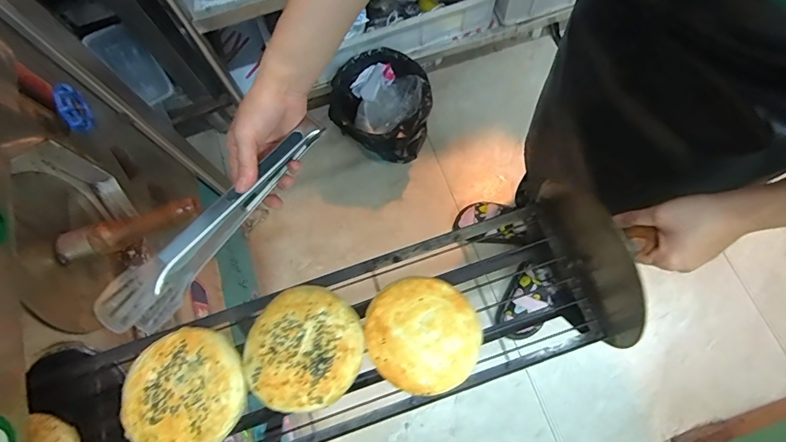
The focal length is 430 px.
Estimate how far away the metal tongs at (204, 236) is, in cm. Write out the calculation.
Endpoints: (109, 331), (317, 124)
Physical size: about 29.7 cm
Size in the image = sqrt((317 - 109)^2 + (331 - 124)^2) = 293 px
Depth = focal length * physical size / size in the image = 430 * 29.7 / 293 = 43.6 cm
